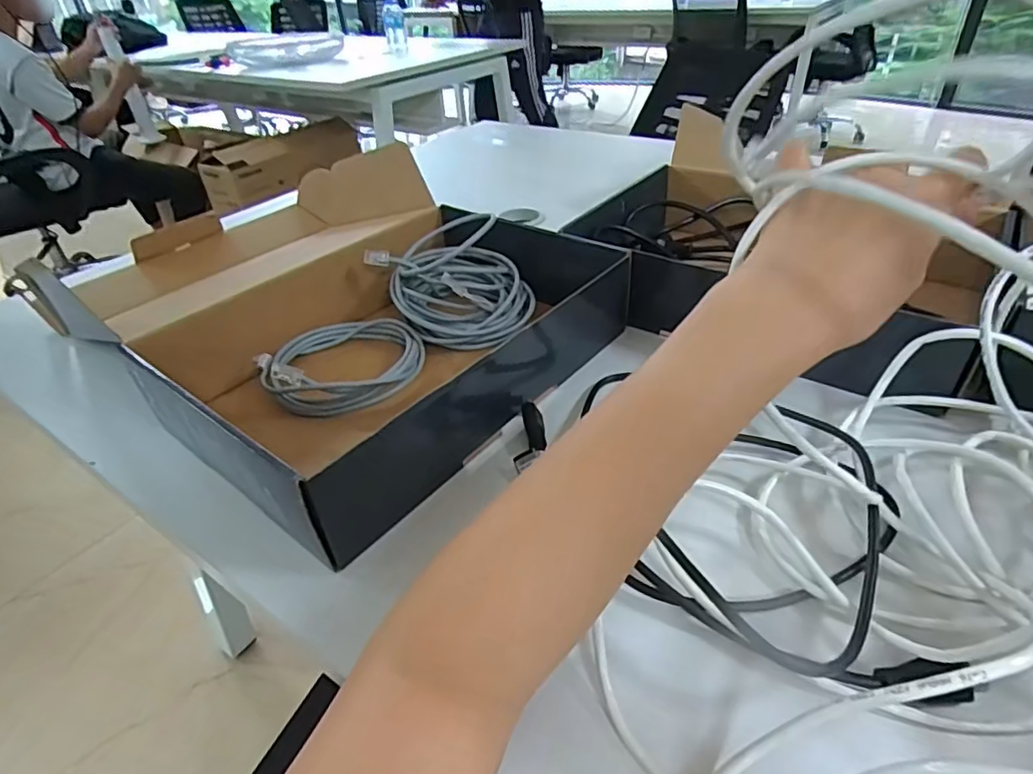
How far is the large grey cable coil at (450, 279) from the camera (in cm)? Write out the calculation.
Edge pixels: (434, 230), (491, 348)
True size ≈ 12.3 cm
Apparent size = √((491 - 434)² + (348 - 230)²) = 131 px
Focal length ≈ 580 px
Depth = focal length · true size / apparent size = 580 · 12.3 / 131 = 54.5 cm
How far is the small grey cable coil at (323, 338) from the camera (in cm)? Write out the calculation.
Edge pixels: (262, 386), (424, 346)
True size ≈ 14.2 cm
Apparent size = √((424 - 262)² + (386 - 346)²) = 167 px
Depth = focal length · true size / apparent size = 580 · 14.2 / 167 = 49.3 cm
